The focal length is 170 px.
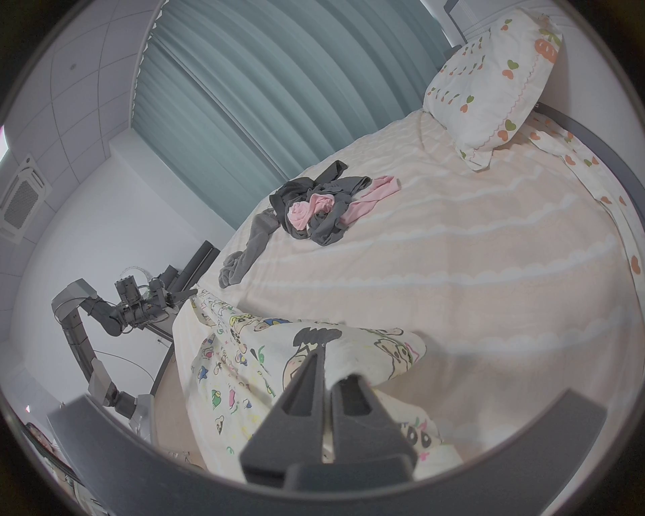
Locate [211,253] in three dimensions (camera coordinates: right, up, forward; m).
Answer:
(-1.721, 0.077, 2.423)

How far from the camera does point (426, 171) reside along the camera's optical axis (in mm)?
312

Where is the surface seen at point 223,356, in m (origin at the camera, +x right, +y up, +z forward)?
(-0.227, -0.226, 0.335)

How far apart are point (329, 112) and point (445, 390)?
1.494m

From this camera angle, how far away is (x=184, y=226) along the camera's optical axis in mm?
2183

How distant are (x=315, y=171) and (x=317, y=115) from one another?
56.0 centimetres

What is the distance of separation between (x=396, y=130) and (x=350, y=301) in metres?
0.763

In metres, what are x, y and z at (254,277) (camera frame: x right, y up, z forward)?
(-0.206, -0.058, 0.506)

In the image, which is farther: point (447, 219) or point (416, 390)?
point (447, 219)

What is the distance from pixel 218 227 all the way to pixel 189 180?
0.858 meters

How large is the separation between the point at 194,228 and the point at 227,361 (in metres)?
2.684

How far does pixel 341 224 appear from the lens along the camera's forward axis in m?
0.365

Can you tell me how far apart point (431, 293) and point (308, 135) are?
4.893 feet

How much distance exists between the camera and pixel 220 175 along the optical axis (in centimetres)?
182.1

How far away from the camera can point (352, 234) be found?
34.0 centimetres

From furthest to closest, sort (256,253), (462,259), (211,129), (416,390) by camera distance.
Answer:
(211,129)
(256,253)
(462,259)
(416,390)

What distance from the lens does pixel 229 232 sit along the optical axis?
2.649 m

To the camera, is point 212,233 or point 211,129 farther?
point 212,233

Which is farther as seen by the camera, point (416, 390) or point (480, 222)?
point (480, 222)

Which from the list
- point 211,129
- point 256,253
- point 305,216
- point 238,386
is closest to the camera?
point 238,386

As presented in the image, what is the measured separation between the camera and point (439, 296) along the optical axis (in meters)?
0.164

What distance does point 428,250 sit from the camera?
0.208 metres

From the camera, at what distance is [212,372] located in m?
0.308
